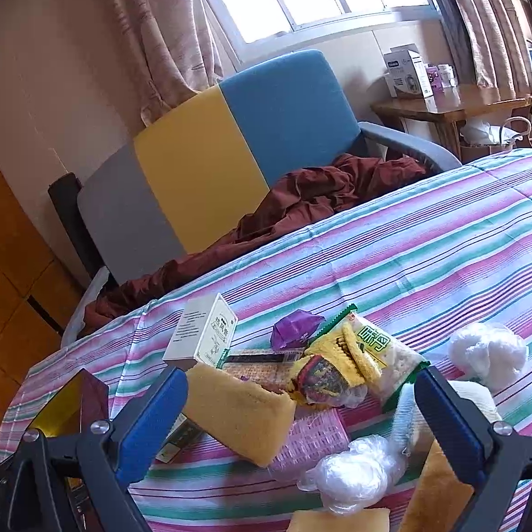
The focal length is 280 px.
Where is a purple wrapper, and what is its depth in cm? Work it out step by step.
Pixel: (297, 326)
Edges: (278, 350), (308, 311)
Size in pixels = sqrt((308 - 278)^2 + (350 - 311)^2) = 49 px
True size: about 4.8 cm
Depth = focal length * true size / size in pixels = 280 * 4.8 / 49 = 27.4 cm
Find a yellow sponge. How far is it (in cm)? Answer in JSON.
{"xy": [238, 412], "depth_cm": 16.3}
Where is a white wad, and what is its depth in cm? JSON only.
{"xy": [487, 350], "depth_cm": 17.1}
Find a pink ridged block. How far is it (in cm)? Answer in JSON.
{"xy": [313, 432], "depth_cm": 18.5}
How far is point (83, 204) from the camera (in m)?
0.869
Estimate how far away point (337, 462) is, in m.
0.135
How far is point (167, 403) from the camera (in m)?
0.087
